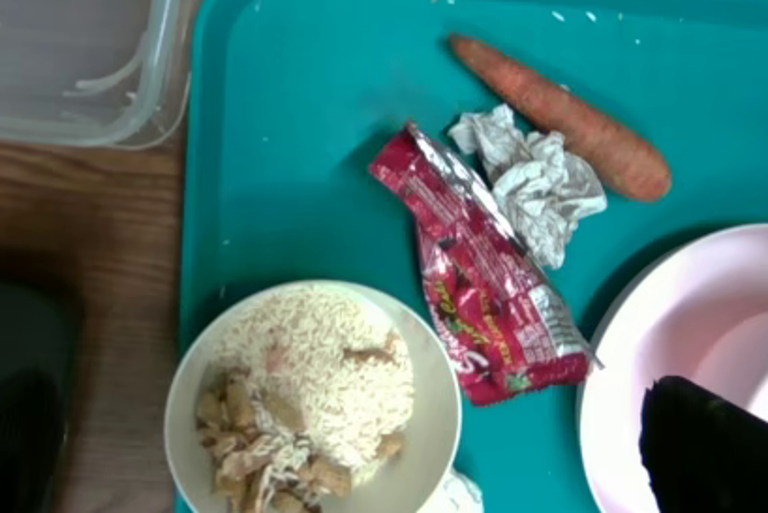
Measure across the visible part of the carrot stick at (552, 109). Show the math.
Real size: about 12.3 cm
Opposite edges: (450, 37), (666, 191)
Apparent size = sqrt((666 - 450)^2 + (191 - 37)^2) = 265 px
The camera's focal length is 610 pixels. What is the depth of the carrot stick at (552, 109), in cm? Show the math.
Distance = focal length * real size / apparent size = 610 * 12.3 / 265 = 28.3 cm
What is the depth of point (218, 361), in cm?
26.7
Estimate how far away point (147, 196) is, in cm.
27.8
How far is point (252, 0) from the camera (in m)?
0.272
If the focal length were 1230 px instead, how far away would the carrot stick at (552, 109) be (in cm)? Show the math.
Distance = focal length * real size / apparent size = 1230 * 12.3 / 265 = 57.1 cm
